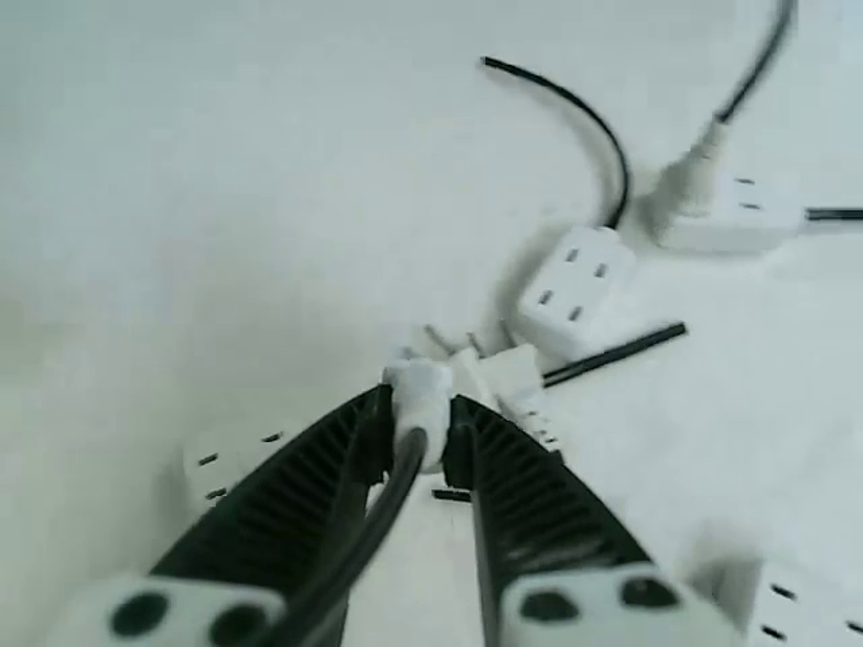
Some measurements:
Operator: how big is the white plug near (x=588, y=263) lengthwise
Robot: 5.2 centimetres
Operator: Width across the white plug near (x=588, y=263), please.
Robot: 2.6 centimetres
